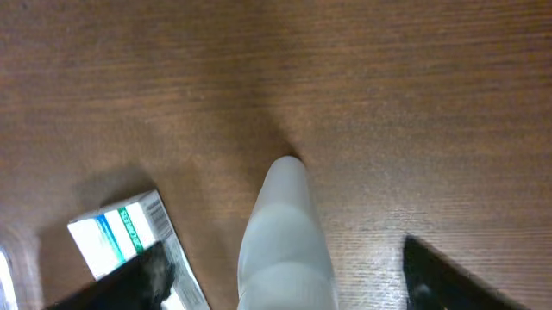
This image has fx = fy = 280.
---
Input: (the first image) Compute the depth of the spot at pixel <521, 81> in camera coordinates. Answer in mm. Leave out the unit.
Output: 159
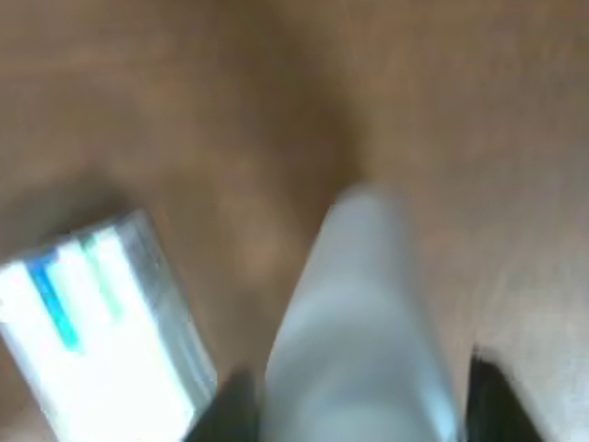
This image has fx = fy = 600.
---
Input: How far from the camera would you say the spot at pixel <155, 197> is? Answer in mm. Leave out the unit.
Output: 227
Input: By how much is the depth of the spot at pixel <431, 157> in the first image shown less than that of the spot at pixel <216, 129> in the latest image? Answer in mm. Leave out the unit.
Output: 45
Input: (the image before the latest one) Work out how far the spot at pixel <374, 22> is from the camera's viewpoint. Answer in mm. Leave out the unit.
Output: 159
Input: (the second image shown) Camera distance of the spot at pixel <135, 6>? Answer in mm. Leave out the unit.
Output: 208
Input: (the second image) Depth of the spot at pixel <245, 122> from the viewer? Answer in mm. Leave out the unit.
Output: 213
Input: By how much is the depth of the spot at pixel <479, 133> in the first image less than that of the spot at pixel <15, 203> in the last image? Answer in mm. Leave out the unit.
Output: 71
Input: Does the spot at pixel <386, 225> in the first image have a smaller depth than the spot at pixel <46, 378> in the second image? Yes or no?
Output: yes
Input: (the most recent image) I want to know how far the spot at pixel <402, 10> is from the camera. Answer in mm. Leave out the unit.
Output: 195
